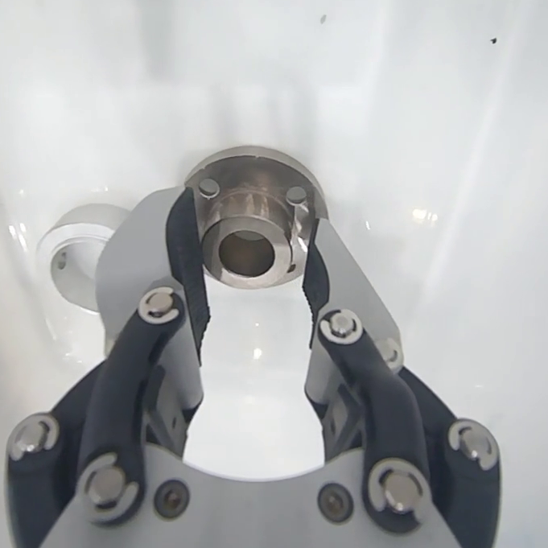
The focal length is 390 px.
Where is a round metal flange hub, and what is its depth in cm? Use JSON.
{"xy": [259, 200], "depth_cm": 12.4}
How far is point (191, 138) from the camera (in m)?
0.129
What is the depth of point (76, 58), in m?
0.118
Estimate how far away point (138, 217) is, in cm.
11.3
